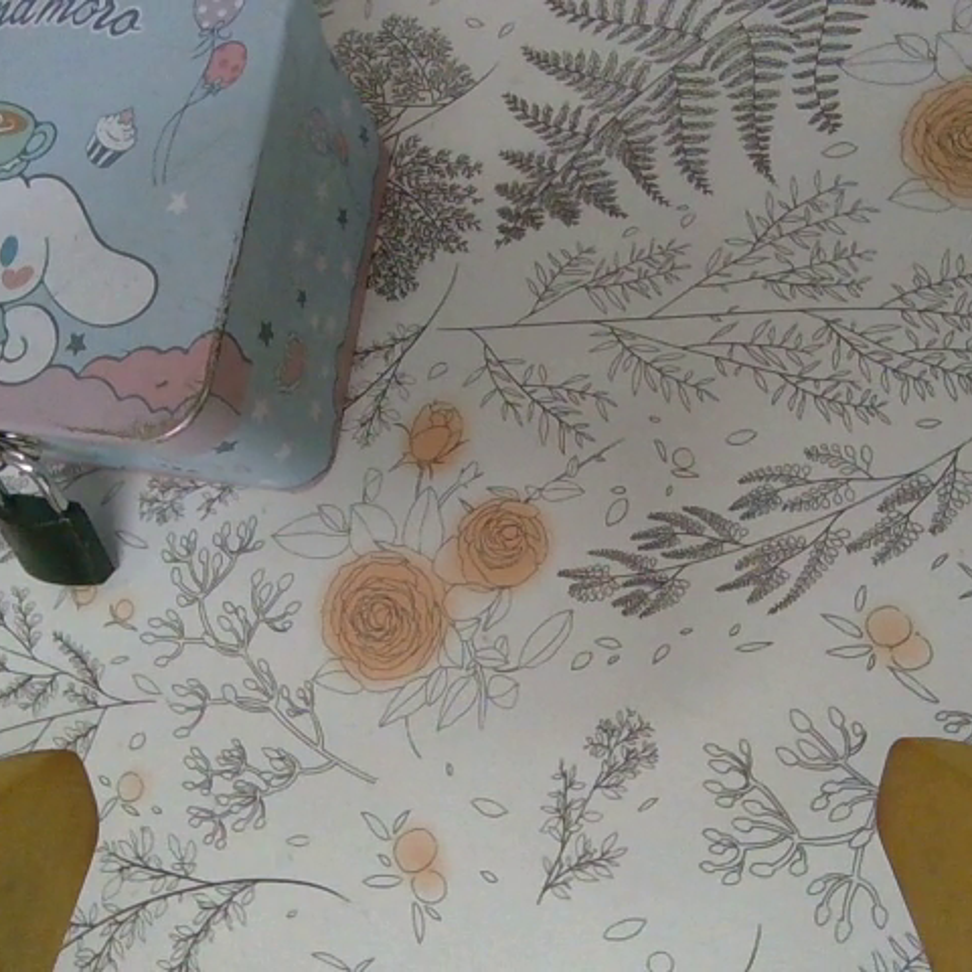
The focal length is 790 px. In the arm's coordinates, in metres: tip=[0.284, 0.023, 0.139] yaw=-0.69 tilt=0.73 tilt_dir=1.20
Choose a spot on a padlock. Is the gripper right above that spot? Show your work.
Padlock: pixel (55, 539)
Spot straight below the gripper: (610, 727)
Offset right in the picture ≈ -0.162 m
Offset up in the picture ≈ 0.056 m
Picture right, in the arm's axes = (cos(yaw), sin(yaw)) = (cos(-0.69), sin(-0.69)) = (0.771, -0.637)
Picture up, in the arm's axes = (-sin(yaw), cos(yaw)) = (0.637, 0.771)
Move = offset right × picture right + offset up × picture up = -0.162 × (0.771, -0.637) + 0.056 × (0.637, 0.771) = (-0.089, 0.146) m
New position = tip + move = (0.284, 0.023) + (-0.089, 0.146) = (0.195, 0.169) m
Distance to move = √((-0.089)² + 0.146²) = 0.171 m
Lined up (within 0.02 m)? 0.171 ≥ 0.02, so no
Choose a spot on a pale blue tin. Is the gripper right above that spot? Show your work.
Pale blue tin: pixel (88, 223)
Spot straight below the gripper: (610, 727)
Offset right in the picture ≈ -0.112 m
Offset up in the picture ≈ 0.124 m
Picture right, in the arm's axes = (cos(yaw), sin(yaw)) = (cos(-0.69), sin(-0.69)) = (0.771, -0.637)
Picture up, in the arm's axes = (-sin(yaw), cos(yaw)) = (0.637, 0.771)
Move = offset right × picture right + offset up × picture up = -0.112 × (0.771, -0.637) + 0.124 × (0.637, 0.771) = (-0.007, 0.167) m
New position = tip + move = (0.284, 0.023) + (-0.007, 0.167) = (0.277, 0.190) m
Distance to move = √((-0.007)² + 0.167²) = 0.167 m
Lined up (within 0.02 m)? 0.167 ≥ 0.02, so no
